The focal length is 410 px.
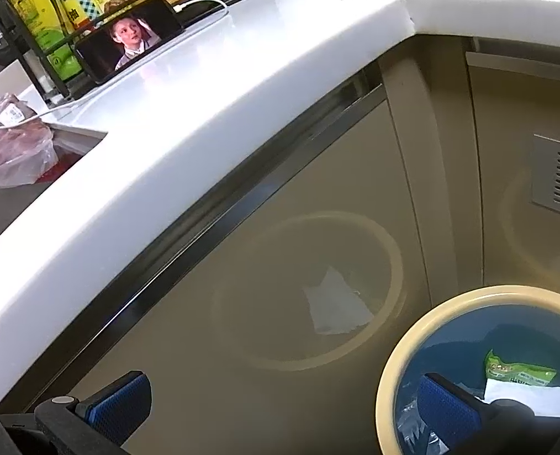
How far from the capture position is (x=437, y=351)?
18.03 inches

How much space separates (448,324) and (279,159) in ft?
0.968

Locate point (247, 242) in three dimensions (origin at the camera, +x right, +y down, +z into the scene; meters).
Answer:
(-0.024, 0.011, 0.301)

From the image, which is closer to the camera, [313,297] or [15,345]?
[15,345]

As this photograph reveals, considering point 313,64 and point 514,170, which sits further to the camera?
point 514,170

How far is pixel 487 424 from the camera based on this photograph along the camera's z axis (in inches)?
2.99

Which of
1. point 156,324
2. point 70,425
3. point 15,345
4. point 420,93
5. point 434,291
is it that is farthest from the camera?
point 434,291

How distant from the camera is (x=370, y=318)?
1.420 ft

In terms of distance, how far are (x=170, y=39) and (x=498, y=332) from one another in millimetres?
630

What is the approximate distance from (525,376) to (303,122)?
42.9 centimetres

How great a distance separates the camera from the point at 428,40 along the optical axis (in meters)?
0.335

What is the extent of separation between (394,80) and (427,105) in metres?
0.060

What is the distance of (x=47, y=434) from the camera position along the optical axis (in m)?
0.074

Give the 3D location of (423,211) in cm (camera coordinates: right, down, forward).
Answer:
(15.9, -2.0, 44.1)

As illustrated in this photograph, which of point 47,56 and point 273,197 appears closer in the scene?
point 273,197

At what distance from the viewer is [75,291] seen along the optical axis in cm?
21.2

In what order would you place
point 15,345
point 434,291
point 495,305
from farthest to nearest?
point 434,291, point 495,305, point 15,345

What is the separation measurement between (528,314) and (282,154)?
1.152 feet

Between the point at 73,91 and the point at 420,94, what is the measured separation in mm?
479

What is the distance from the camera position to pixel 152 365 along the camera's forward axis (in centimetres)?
27.4

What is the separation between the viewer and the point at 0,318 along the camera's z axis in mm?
190

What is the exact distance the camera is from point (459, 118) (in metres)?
0.376

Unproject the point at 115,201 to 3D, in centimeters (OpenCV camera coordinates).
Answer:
(-9.4, -1.7, 22.4)
